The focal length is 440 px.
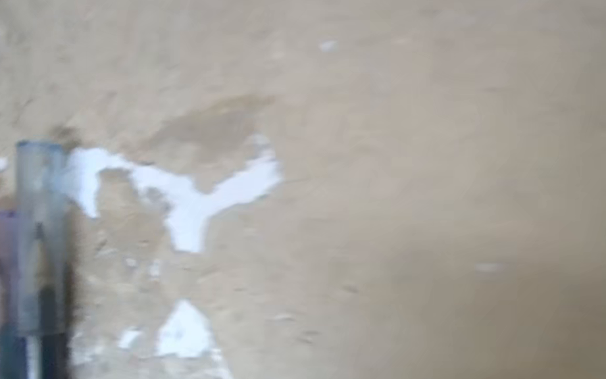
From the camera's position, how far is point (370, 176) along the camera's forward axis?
0.11 m

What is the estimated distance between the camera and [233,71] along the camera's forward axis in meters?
0.13

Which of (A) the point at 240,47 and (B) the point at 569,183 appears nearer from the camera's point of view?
(B) the point at 569,183

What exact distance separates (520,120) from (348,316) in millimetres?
60

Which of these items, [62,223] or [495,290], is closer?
[495,290]

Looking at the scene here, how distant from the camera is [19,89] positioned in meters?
0.15

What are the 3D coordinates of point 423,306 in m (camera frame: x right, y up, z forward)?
(0.029, -0.026, 0.099)

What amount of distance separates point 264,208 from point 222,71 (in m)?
0.04

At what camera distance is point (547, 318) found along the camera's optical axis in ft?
0.29

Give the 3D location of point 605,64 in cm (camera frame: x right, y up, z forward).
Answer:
(6.9, 2.7, 9.5)

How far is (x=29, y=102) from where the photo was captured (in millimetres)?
145

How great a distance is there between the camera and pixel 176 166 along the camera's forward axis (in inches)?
4.99

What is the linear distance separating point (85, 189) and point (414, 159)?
9.0 cm

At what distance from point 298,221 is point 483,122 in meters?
0.05

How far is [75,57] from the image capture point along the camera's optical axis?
0.467ft

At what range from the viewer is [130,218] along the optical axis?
0.13 m

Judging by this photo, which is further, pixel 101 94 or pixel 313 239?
pixel 101 94

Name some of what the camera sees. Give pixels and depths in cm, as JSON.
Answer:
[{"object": "protective cover", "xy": [41, 246], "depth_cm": 12.9}]
